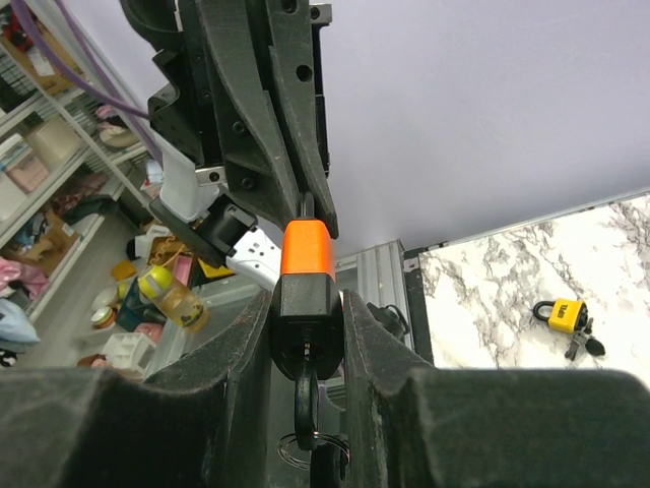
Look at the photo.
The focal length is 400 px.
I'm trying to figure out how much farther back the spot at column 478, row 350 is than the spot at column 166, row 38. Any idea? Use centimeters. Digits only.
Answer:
34.1
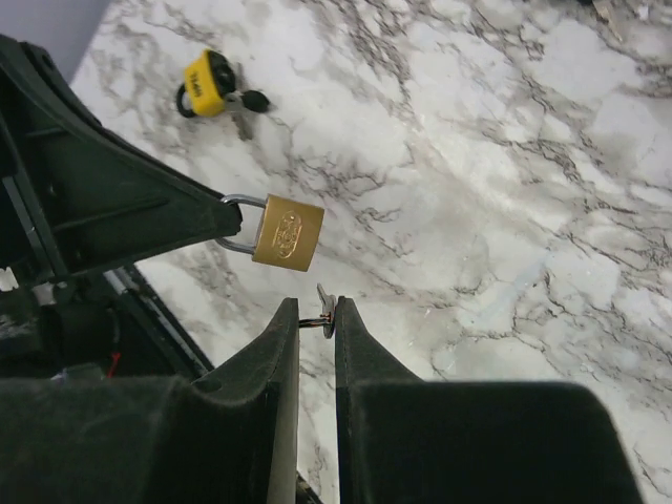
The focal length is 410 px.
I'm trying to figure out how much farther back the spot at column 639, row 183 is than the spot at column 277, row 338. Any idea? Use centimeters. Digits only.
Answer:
13.7
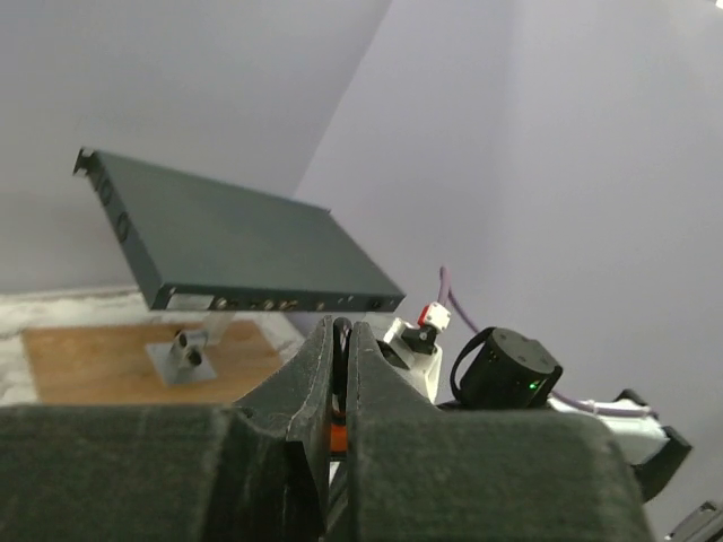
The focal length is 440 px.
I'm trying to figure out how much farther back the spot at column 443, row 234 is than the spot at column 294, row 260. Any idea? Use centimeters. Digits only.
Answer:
26.4
